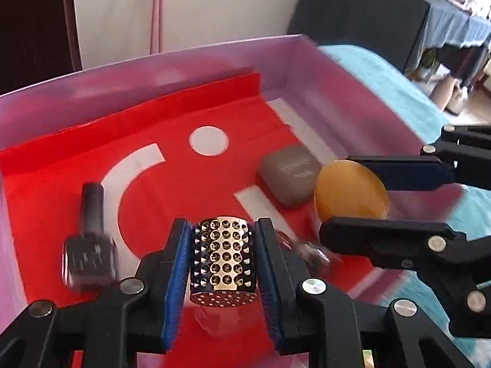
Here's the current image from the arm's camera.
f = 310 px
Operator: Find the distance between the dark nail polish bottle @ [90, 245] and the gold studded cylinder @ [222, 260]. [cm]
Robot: About 10.4 centimetres.
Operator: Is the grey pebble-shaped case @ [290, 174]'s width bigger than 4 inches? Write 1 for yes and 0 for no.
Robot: 0
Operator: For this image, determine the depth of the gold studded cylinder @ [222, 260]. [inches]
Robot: About 4.1 inches.
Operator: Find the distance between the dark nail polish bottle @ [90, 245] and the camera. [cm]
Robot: About 16.8 centimetres.
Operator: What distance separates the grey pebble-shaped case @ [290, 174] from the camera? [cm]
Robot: About 22.6 centimetres.
